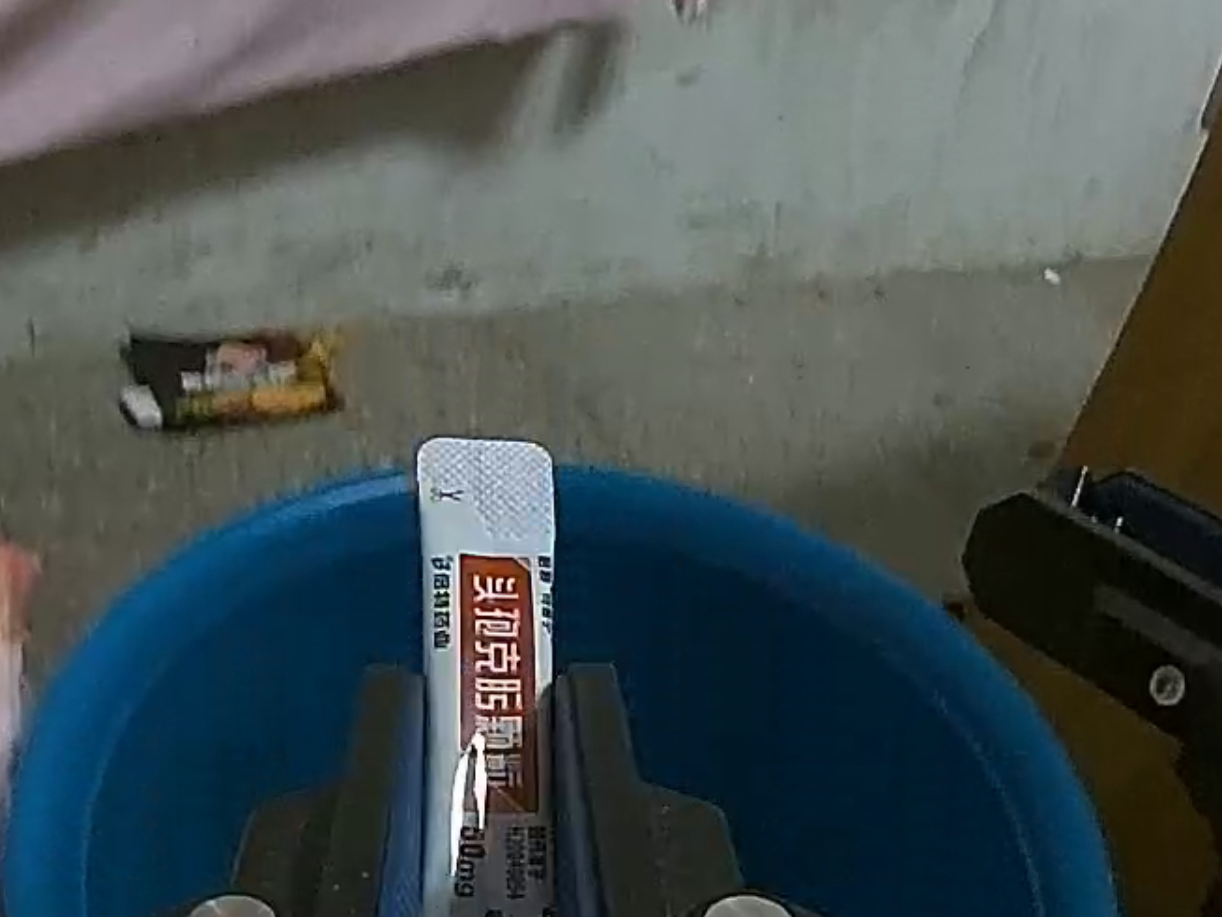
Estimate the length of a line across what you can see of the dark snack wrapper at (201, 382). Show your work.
True size: about 22.1 cm
Edges: (122, 382), (335, 382)
Size in pixels = 335 - 122 = 213 px
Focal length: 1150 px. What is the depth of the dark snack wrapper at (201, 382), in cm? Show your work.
Distance from the camera = focal length * true size / size in pixels = 1150 * 22.1 / 213 = 119.3 cm
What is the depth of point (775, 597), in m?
0.347
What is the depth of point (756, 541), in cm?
35.1
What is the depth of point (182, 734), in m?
0.302
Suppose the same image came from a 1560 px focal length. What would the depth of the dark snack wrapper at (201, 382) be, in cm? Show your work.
Distance from the camera = focal length * true size / size in pixels = 1560 * 22.1 / 213 = 161.9 cm
